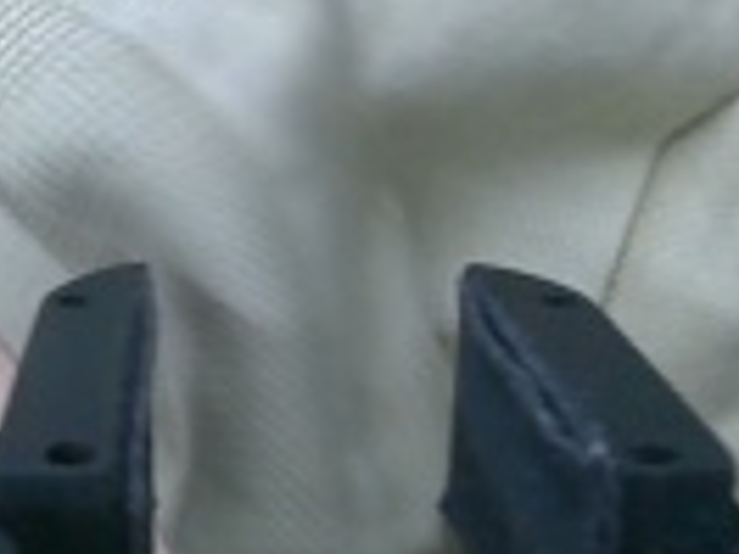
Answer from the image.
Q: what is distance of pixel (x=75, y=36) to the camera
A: 13.8 centimeters
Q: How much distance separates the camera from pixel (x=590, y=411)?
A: 8.0 centimeters
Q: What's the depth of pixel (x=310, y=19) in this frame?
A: 13.8 centimeters
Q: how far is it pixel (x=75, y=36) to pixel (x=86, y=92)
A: 1.0 centimeters
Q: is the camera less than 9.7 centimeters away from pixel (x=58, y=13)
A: No
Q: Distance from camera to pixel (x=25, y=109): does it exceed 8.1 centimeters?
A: Yes
